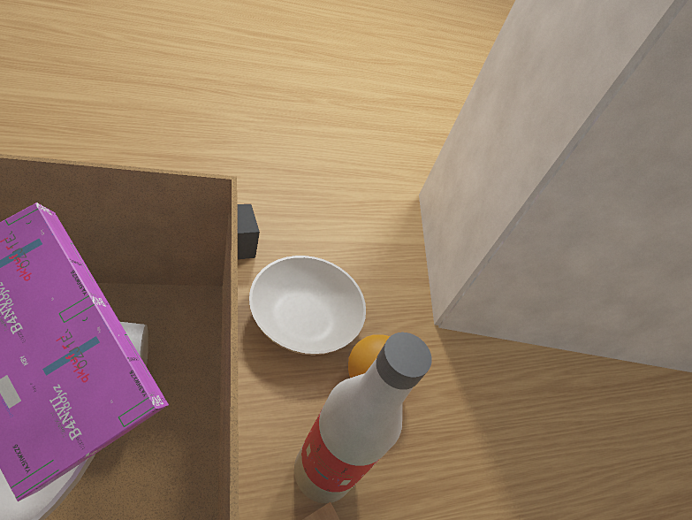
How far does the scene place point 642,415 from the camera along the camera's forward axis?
58.0 centimetres

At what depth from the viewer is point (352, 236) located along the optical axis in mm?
657

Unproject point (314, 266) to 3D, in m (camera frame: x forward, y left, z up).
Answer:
(0.567, 0.040, -0.008)

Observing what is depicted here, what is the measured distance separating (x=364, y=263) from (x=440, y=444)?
0.828 feet

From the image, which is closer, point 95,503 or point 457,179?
point 95,503

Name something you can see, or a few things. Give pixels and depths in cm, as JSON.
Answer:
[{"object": "bowl", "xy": [307, 305], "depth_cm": 55.2}, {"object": "box", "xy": [56, 357], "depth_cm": 26.9}, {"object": "bottle", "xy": [361, 420], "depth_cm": 30.3}]

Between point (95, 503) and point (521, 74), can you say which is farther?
point (521, 74)

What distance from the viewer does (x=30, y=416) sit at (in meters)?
0.262

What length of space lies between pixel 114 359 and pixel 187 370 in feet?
0.656

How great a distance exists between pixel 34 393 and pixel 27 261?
0.080 meters

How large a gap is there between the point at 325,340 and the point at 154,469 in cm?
21.4

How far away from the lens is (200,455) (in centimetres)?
41.4

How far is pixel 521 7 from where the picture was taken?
51.6cm

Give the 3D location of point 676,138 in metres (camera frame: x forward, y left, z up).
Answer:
(0.369, -0.272, 0.100)

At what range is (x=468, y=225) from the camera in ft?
1.781

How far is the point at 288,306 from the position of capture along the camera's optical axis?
0.544 meters

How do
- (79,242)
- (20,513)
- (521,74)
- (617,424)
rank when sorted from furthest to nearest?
(617,424) → (521,74) → (79,242) → (20,513)

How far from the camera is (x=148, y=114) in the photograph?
0.718 metres
